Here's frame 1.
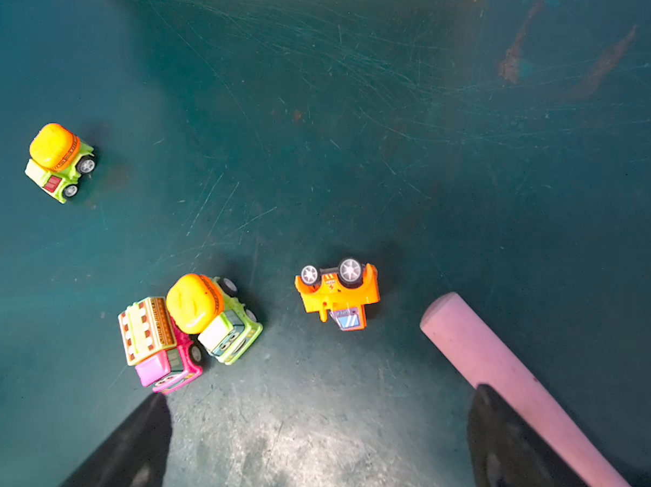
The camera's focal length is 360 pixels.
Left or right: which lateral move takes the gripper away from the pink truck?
right
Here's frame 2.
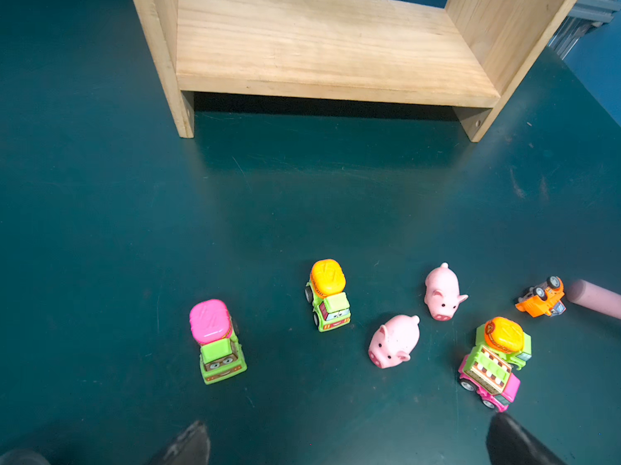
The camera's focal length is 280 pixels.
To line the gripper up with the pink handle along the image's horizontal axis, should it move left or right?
right
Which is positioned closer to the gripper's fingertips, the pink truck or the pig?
the pig
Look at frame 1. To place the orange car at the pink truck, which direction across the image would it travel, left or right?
left
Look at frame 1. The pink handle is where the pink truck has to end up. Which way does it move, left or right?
right
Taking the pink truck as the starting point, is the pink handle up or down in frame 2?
up
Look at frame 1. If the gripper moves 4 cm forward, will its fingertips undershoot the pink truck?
yes
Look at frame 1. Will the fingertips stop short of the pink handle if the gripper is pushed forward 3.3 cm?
yes
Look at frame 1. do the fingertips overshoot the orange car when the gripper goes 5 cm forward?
no
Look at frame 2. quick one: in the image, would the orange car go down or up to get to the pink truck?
down
